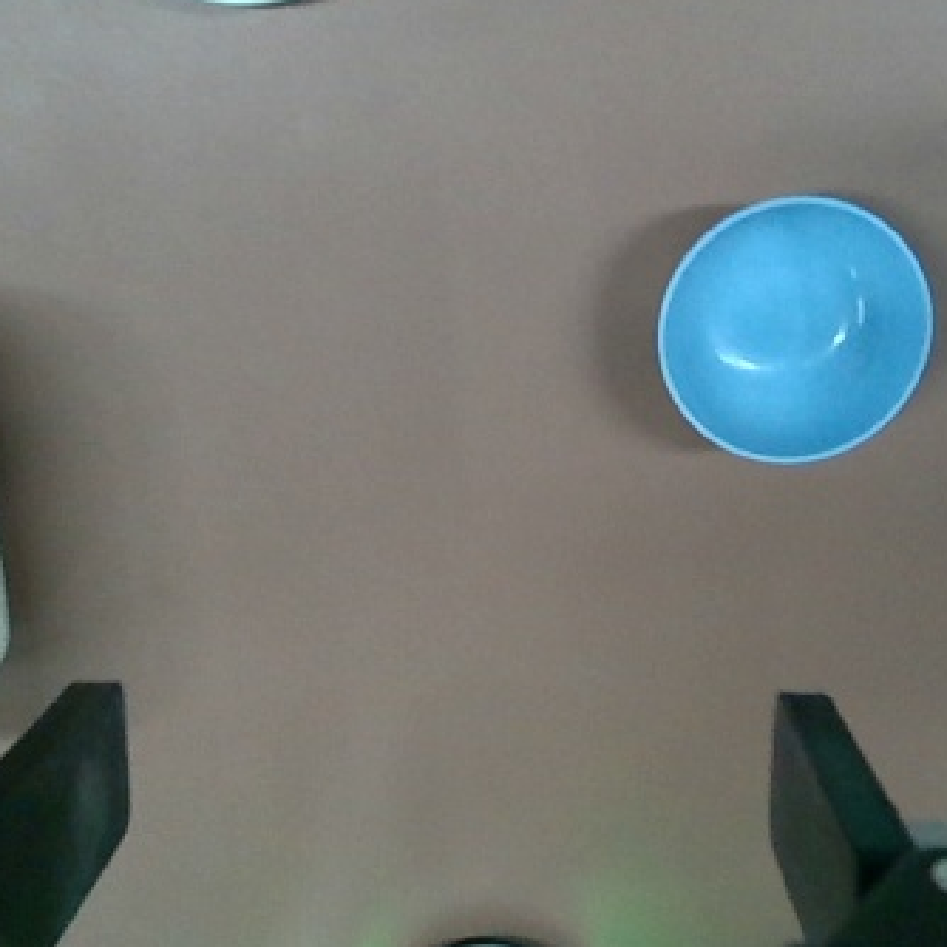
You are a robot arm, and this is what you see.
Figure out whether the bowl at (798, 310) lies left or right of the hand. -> right
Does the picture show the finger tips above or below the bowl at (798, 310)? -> below
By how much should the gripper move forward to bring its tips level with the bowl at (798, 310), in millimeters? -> 418
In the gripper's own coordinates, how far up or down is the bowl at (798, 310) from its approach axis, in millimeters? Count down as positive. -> -39
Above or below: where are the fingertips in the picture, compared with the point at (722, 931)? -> above
